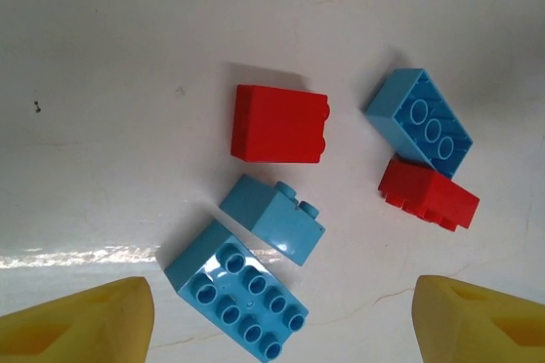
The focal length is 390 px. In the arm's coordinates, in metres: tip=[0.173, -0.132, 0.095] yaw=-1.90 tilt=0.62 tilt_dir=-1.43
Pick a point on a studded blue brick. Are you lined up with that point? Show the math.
Studded blue brick: pixel (236, 291)
Going straight down, the gripper lands at: (177, 207)
Gap right in the picture: about 0.018 m
Gap up in the picture: about -0.036 m
Picture right, in the arm's axes = (cos(yaw), sin(yaw)) = (cos(-1.90), sin(-1.90)) = (-0.323, -0.946)
Picture up, in the arm's axes = (-sin(yaw), cos(yaw)) = (0.946, -0.323)
Move = gap right * picture right + gap up * picture up = 0.018 * (-0.323, -0.946) + (-0.036) * (0.946, -0.323) = (-0.040, -0.005) m
Target = tip + move = (0.173, -0.132) + (-0.040, -0.005) = (0.133, -0.137) m
Distance to move = sqrt((-0.040)^2 + (-0.005)^2) = 0.040 m
Lined up (within 0.02 m)? 0.040 >= 0.02, so no
